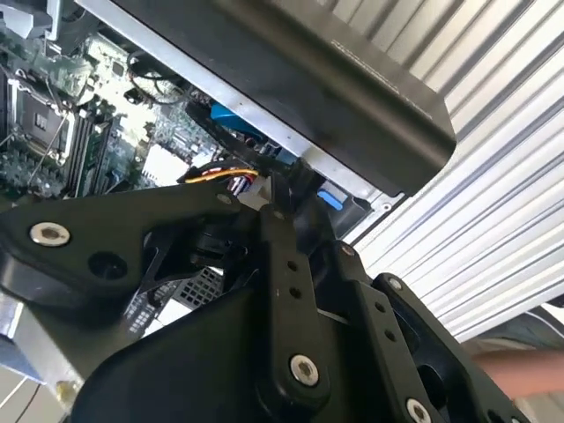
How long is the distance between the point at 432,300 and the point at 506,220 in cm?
14.2

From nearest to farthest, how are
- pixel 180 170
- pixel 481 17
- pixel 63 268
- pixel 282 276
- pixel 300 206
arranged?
1. pixel 63 268
2. pixel 282 276
3. pixel 300 206
4. pixel 481 17
5. pixel 180 170

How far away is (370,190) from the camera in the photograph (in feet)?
0.586

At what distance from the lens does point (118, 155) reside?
1.345 ft

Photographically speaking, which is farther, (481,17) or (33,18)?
(481,17)

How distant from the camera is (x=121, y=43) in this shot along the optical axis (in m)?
0.335

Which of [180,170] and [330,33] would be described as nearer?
[330,33]

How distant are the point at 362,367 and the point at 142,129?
1.212ft

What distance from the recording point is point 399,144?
0.163 metres

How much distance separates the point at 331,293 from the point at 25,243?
0.077 metres

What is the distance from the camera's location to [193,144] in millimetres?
372

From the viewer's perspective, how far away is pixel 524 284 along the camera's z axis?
39.4 centimetres

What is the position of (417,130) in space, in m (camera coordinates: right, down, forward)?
(0.063, -0.037, 0.161)

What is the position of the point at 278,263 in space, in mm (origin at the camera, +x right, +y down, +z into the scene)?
(-1, 13, 89)

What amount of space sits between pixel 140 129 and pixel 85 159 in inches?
2.82

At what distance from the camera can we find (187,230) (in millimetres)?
98

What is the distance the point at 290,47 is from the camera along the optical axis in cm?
15.2

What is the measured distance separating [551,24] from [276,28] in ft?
0.780

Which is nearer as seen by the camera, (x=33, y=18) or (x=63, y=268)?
(x=63, y=268)

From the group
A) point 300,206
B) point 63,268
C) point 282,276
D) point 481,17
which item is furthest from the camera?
point 481,17

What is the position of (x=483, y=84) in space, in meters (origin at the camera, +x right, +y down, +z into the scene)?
(0.172, -0.108, 0.294)

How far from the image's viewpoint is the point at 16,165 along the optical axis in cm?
46.5
